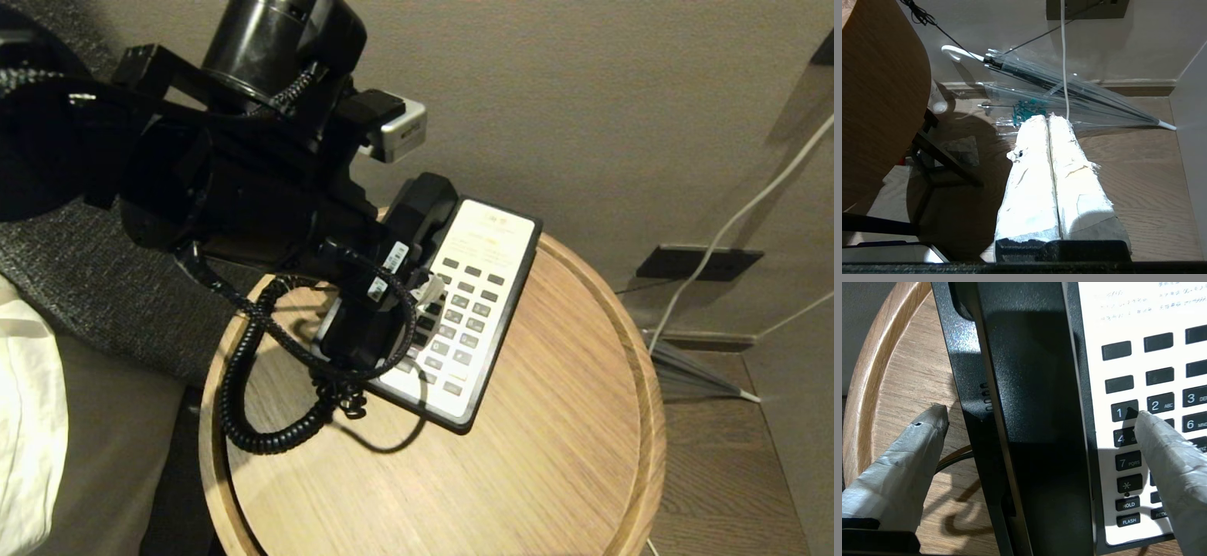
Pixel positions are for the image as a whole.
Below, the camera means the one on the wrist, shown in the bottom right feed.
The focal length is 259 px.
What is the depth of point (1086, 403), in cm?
13.6
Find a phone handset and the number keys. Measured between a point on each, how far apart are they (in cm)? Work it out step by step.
Phone handset: pixel (1037, 401), depth: about 10.3 cm
Number keys: pixel (1159, 405), depth: about 13.8 cm
Difference in the image plane: about 6.8 cm
Depth difference = 13.8 - 10.3 = 3.5 cm
Distance = sqrt(difference in the image plane^2 + depth difference^2) = sqrt(6.8^2 + 3.5^2) = 7.6 cm
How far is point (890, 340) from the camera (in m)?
0.16
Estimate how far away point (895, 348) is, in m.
0.17
